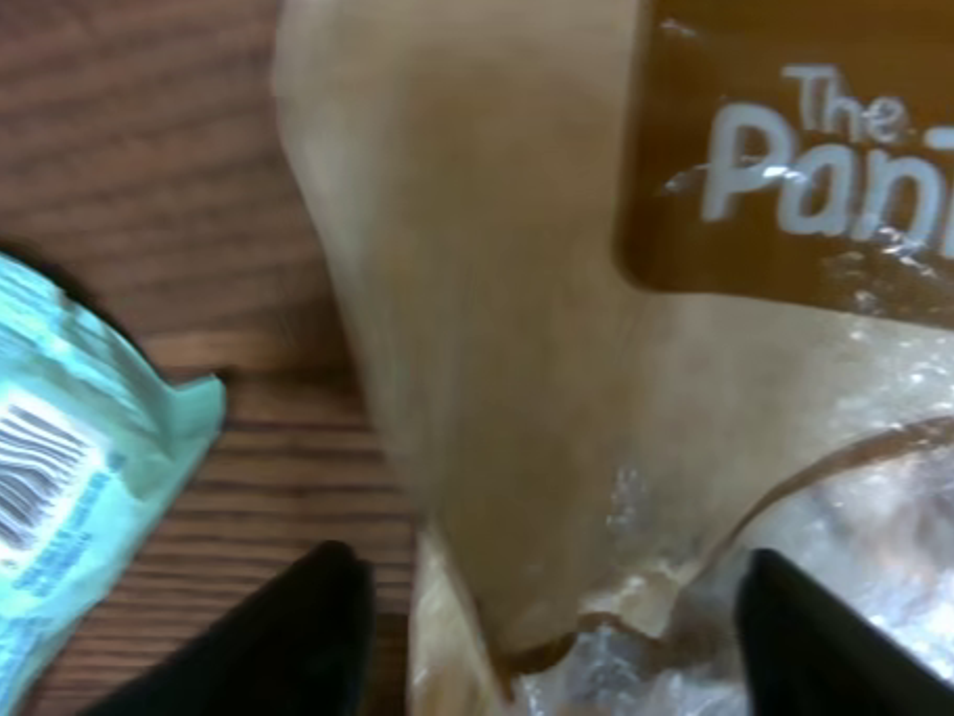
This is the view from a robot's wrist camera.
Question: Is the green packet seen at (38,440) within a radius of 46 mm around the gripper fingertips?
1) Yes
2) No
Answer: 2) No

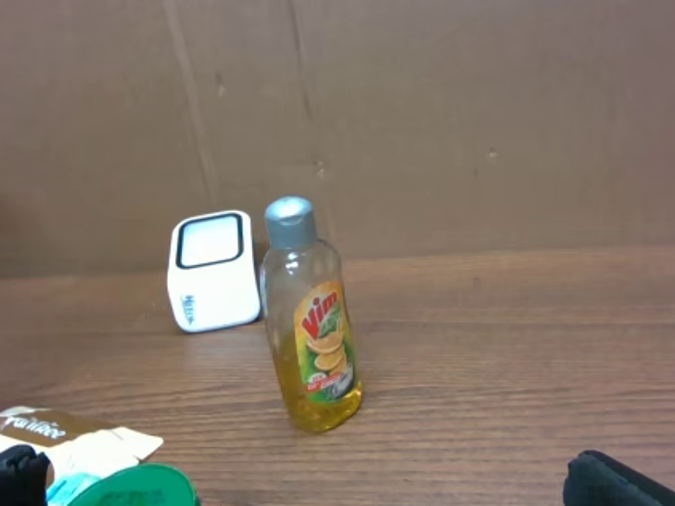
Question: Is the yellow bottle seen at (300,270) within a radius of 200 mm around the gripper fingertips?
1) No
2) Yes
Answer: 1) No

